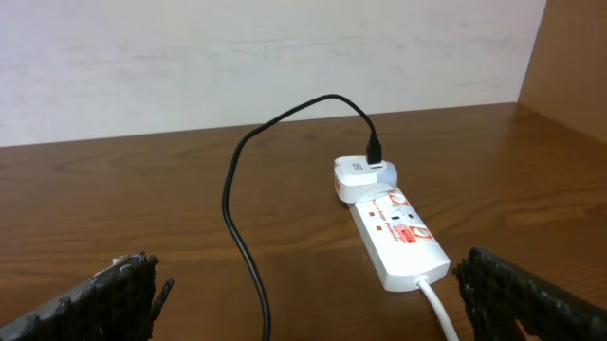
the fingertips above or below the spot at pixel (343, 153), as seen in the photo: Below.
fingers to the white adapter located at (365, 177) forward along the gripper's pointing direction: 0.232 metres.
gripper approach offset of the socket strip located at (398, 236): 0.175 metres.
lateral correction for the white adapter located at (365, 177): Right.
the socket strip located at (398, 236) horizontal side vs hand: Right.
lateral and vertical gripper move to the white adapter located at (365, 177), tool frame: Right 0.070 metres, down 0.077 metres.
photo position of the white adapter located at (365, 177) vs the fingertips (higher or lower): Higher.
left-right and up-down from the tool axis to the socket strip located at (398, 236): Right 0.095 metres, down 0.114 metres.
